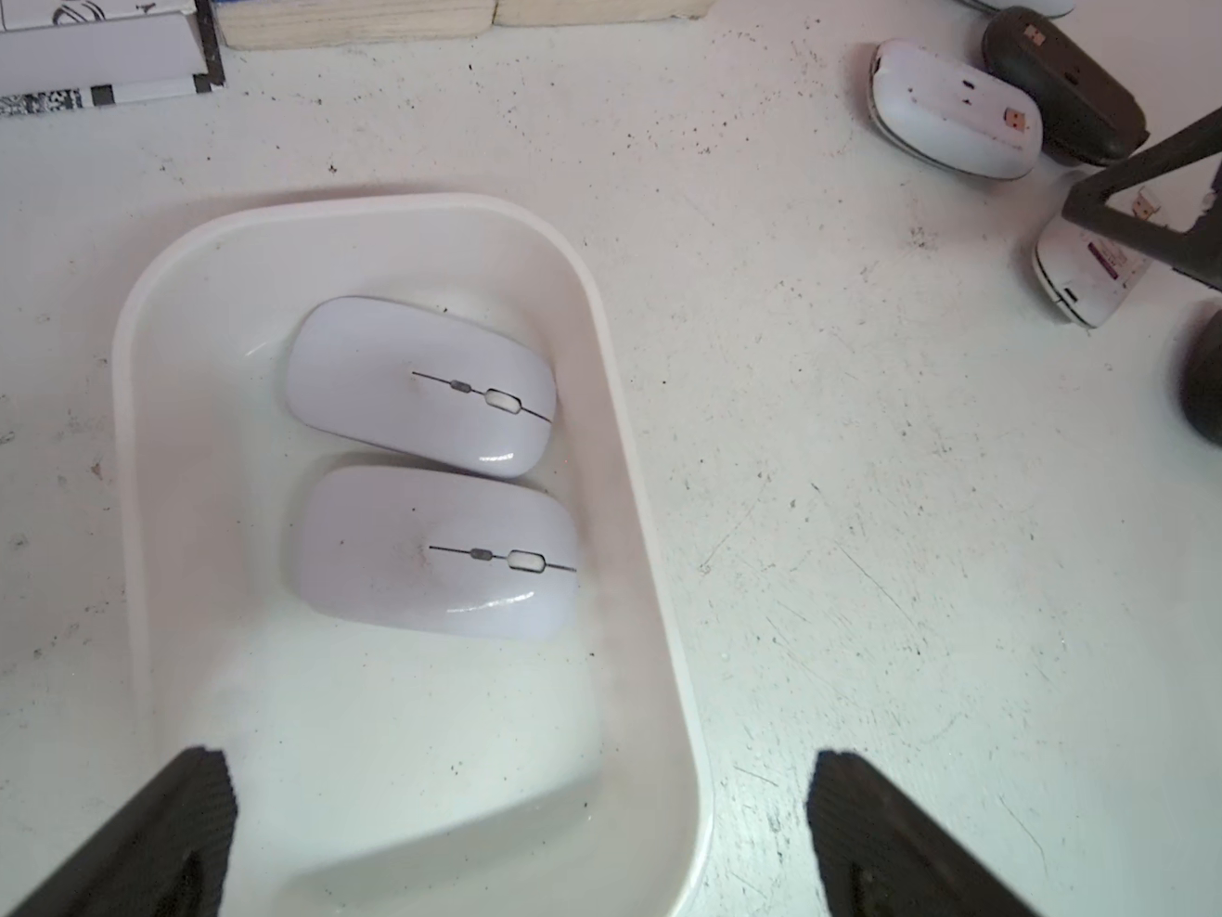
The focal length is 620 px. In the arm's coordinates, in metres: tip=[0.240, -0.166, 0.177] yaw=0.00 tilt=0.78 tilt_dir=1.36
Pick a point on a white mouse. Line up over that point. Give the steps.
White mouse: at (949, 110)
Spot straight below the gripper: (461, 697)
Gap right in the picture ≈ 0.257 m
Gap up in the picture ≈ 0.279 m
Picture right, in the arm's axes = (cos(yaw), sin(yaw)) = (cos(0.00), sin(0.00)) = (1.000, 0.000)
Picture up, in the arm's axes = (-sin(yaw), cos(yaw)) = (0.000, 1.000)
Move = gap right × picture right + gap up × picture up = 0.257 × (1.000, 0.000) + 0.279 × (0.000, 1.000) = (0.257, 0.279) m
Target = tip + move = (0.240, -0.166) + (0.257, 0.279) = (0.497, 0.113) m
Distance to move = √(0.257² + 0.279²) = 0.379 m
Already lined up (within 0.02 m)? 0.379 ≥ 0.02, so no
